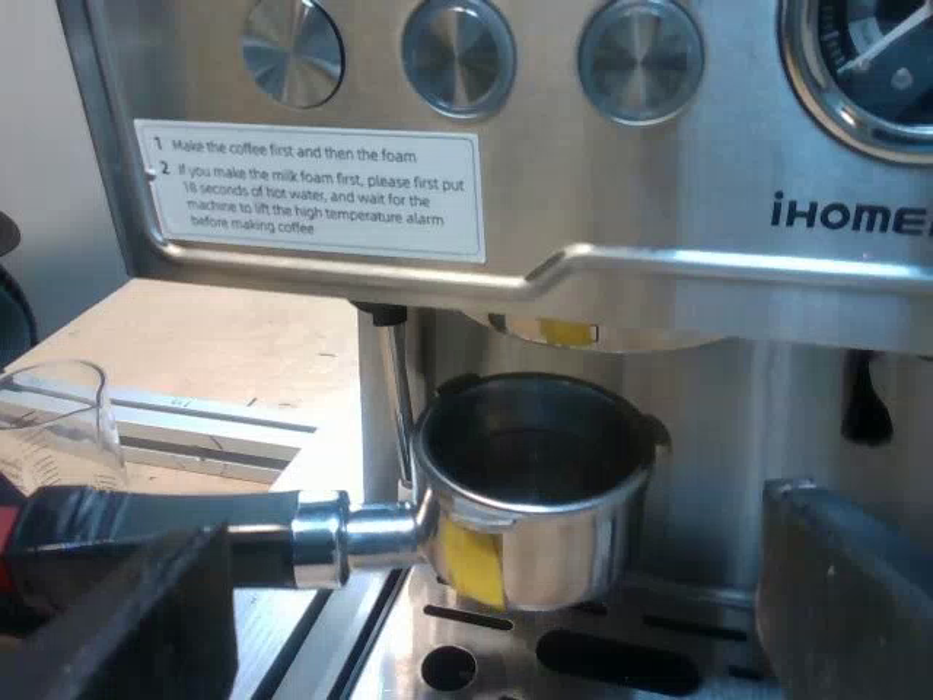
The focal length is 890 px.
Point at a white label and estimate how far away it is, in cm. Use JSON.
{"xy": [314, 190], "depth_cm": 17.1}
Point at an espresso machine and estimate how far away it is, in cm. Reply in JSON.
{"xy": [700, 301], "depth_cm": 16.1}
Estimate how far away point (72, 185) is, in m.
1.113
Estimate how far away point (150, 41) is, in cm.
16.5
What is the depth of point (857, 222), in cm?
14.7
